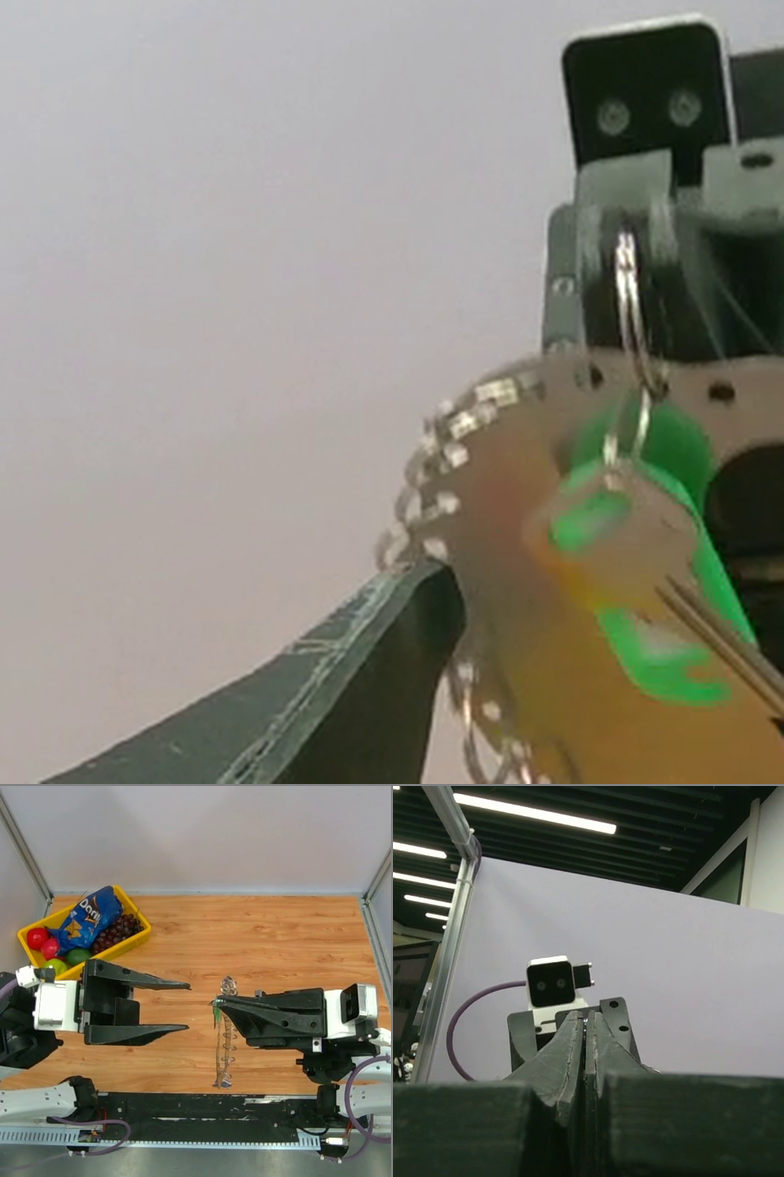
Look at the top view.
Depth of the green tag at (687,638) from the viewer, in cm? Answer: 15.7 centimetres
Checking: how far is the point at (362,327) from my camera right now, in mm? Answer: 824 millimetres
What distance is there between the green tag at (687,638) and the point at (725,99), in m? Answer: 0.182 metres
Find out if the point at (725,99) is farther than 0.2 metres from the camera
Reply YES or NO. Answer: YES
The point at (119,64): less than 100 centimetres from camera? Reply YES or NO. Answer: YES
